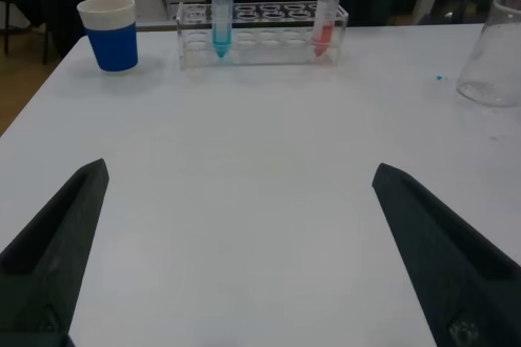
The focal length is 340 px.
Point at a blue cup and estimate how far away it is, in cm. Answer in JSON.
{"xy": [105, 13], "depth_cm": 42.9}
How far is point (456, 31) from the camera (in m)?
0.593
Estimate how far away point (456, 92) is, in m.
0.438
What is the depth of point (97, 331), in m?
0.225
